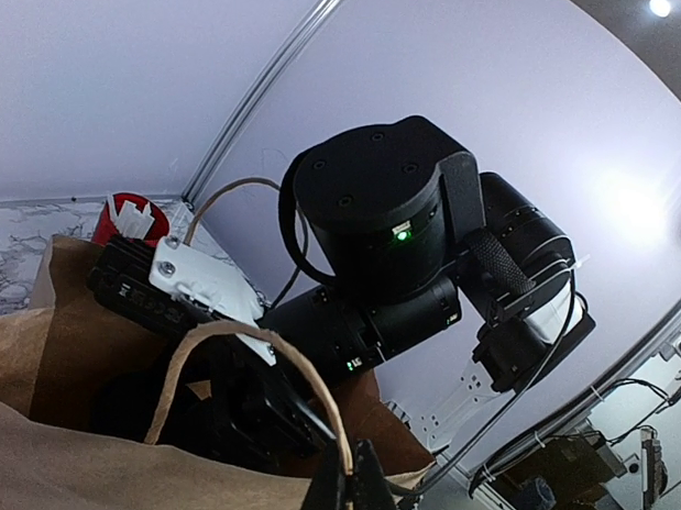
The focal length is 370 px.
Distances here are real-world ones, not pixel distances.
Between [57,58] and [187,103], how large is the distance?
1.055 feet

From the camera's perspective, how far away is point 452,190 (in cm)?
13.8

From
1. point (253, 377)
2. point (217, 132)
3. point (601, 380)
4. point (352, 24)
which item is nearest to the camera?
point (253, 377)

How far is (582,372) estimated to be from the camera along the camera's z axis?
63.8 cm

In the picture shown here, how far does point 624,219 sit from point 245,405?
2.432 feet

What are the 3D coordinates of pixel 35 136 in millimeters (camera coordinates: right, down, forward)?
(-509, -199, 455)

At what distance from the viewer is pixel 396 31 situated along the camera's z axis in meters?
0.697

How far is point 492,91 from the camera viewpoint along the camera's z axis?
25.40 inches

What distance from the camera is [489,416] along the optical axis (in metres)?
0.705

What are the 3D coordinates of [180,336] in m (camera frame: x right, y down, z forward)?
(-0.073, 0.037, 0.156)

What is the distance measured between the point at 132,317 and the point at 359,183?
112 millimetres

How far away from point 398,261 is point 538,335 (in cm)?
25.2

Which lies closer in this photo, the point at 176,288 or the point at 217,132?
the point at 176,288

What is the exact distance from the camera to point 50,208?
0.534 meters

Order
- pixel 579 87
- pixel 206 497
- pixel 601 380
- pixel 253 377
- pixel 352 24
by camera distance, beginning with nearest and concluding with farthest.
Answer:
pixel 206 497, pixel 253 377, pixel 579 87, pixel 601 380, pixel 352 24

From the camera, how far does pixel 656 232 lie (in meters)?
0.549

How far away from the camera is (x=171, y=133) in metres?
0.727

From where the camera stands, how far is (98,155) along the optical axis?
1.980ft

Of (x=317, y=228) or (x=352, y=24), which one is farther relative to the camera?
(x=352, y=24)

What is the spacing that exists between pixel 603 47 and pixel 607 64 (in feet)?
0.122

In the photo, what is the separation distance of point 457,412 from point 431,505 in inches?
12.39

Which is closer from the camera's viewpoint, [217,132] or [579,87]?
[579,87]

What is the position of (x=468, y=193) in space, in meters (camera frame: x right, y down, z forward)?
(0.052, -0.025, 0.144)
